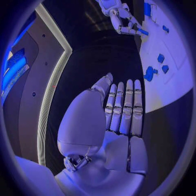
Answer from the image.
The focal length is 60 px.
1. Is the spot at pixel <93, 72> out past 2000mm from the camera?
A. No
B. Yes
A. No
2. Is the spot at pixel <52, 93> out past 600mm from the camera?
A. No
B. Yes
B. Yes
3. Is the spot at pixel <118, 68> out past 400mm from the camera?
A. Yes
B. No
A. Yes
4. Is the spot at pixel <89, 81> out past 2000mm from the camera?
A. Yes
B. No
B. No
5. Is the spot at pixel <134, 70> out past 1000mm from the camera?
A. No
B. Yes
A. No
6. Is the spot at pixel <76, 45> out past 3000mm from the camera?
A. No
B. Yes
A. No
